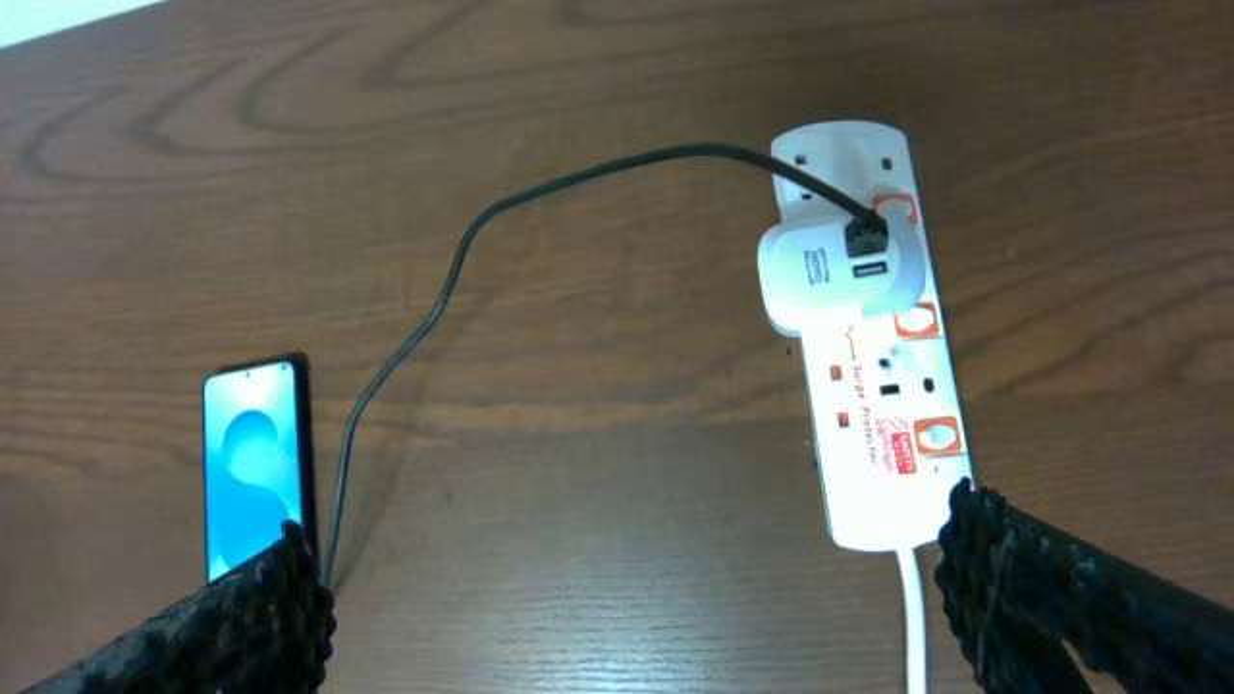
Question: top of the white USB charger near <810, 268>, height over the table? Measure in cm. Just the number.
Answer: 6.0

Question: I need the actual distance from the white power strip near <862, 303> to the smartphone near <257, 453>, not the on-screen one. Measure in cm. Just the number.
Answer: 35.8

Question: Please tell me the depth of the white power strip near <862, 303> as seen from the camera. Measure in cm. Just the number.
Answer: 26.5

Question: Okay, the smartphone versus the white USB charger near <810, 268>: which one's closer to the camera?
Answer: white USB charger

